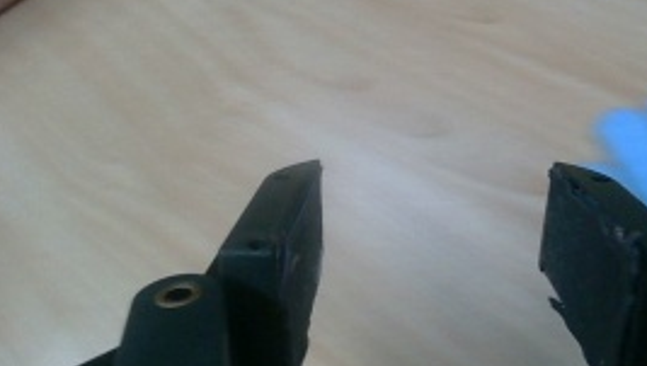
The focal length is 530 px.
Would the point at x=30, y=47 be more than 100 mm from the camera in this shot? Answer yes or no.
yes

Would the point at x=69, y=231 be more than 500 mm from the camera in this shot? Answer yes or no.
no

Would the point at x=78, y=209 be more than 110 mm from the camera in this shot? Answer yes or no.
yes

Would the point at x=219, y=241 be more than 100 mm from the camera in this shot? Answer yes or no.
yes

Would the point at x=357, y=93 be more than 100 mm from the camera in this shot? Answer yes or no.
yes

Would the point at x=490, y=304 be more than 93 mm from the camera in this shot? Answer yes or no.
yes

